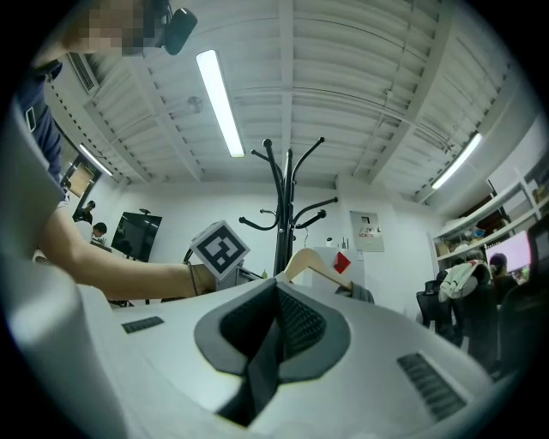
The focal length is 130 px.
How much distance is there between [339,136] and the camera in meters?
1.45

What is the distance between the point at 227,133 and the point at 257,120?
47.7cm

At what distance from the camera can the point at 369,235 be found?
1.50 meters

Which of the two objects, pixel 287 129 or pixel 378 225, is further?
pixel 378 225

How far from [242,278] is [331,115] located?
1.80 meters

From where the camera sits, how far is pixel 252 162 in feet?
6.72

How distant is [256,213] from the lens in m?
1.94

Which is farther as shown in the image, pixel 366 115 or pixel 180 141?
pixel 180 141

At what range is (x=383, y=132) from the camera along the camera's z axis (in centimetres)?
121.7

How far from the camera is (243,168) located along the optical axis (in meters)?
2.20

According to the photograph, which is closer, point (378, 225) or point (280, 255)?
point (280, 255)

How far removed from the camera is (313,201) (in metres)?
1.97

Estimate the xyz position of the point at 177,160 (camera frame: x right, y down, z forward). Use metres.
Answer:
(-1.941, -1.117, 2.047)

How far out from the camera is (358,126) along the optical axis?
1.25 metres

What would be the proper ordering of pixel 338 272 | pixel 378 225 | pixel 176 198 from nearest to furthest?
pixel 338 272
pixel 378 225
pixel 176 198

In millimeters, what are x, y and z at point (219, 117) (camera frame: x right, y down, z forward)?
(-563, -993, 1023)

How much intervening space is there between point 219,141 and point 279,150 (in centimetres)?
93.1

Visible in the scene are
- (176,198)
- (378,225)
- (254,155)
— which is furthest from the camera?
(176,198)

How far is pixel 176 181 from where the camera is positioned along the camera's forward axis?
2.39m

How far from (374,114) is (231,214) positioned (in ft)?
7.79

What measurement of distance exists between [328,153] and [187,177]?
277.3cm

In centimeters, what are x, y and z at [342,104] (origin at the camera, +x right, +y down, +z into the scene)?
(74.2, -127.4, 107.4)

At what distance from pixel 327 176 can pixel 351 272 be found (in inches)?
66.11
